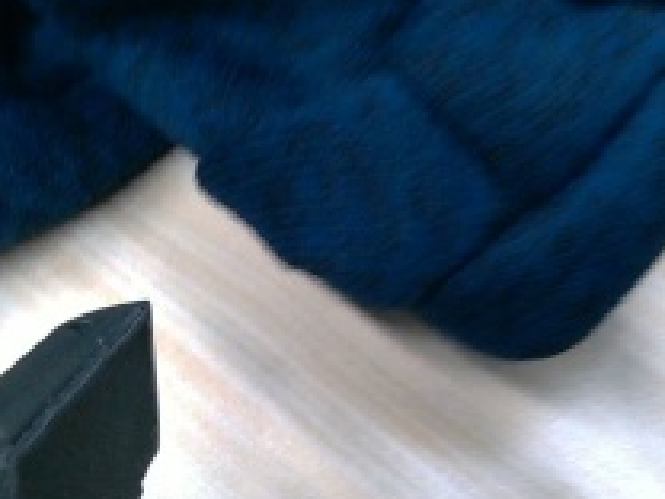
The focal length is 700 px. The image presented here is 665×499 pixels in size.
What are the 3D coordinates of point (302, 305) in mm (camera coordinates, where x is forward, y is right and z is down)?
(145, -6, 12)

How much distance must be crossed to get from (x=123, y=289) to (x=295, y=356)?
41mm

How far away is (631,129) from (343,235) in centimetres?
5.1

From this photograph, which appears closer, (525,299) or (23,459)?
(23,459)

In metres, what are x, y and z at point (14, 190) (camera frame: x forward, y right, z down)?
(0.158, -0.071, -0.013)

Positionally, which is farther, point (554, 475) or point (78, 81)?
point (78, 81)

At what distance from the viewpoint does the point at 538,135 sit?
0.115m

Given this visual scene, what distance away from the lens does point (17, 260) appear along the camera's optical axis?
0.154 m

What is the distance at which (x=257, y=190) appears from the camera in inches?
5.02

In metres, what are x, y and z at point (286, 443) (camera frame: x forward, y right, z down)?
(0.130, -0.009, 0.037)

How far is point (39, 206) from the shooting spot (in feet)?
0.519

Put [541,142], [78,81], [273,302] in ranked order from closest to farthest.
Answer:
1. [541,142]
2. [273,302]
3. [78,81]

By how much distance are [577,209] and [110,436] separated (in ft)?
0.259

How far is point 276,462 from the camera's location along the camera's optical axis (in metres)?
0.128

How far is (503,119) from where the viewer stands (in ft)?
0.381

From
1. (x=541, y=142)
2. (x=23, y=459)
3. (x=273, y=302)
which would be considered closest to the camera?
(x=23, y=459)

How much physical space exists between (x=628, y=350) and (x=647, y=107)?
0.160ft

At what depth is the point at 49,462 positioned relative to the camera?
67 millimetres

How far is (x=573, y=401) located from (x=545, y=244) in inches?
1.45

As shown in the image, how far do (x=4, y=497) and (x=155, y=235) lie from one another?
3.85 inches

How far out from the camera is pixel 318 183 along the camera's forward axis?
0.125m

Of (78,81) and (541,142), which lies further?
(78,81)

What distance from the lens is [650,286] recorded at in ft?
0.470
